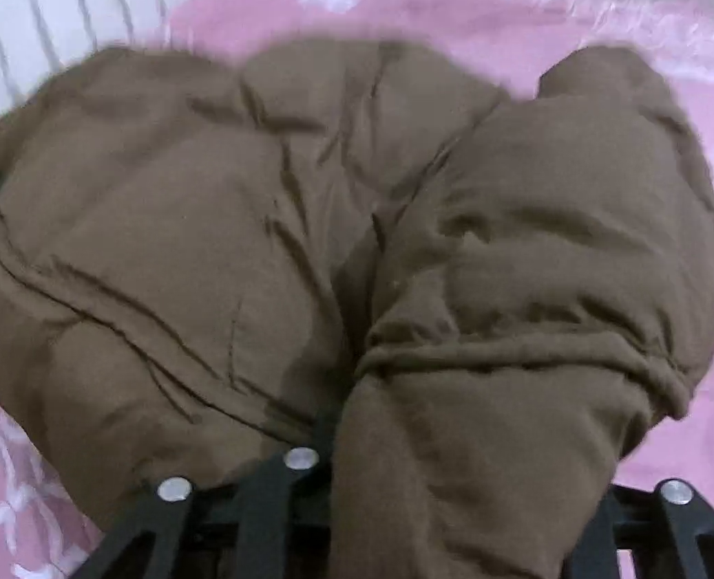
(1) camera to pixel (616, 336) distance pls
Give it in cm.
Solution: 6.4 centimetres or so.
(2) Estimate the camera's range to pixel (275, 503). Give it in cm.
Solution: Around 6.8 centimetres.
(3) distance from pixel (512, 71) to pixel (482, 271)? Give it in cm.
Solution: Around 45.3 centimetres, point to point.
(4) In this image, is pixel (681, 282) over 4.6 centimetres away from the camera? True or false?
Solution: true
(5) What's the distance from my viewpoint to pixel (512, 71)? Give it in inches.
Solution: Somewhere near 16.6 inches.
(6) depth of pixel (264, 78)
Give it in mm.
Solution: It's about 152 millimetres away.
